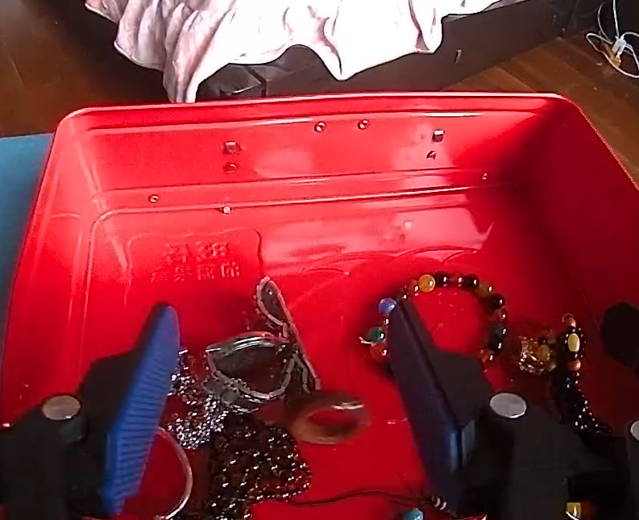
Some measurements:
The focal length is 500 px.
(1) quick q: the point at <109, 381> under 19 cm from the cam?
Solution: yes
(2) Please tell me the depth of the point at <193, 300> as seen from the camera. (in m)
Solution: 0.214 m
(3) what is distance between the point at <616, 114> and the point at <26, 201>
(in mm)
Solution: 1574 mm
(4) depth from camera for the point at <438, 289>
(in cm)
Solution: 23.1 cm
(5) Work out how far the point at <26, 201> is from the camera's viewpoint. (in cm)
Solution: 23.3 cm
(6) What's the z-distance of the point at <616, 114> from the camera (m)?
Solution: 1.298 m
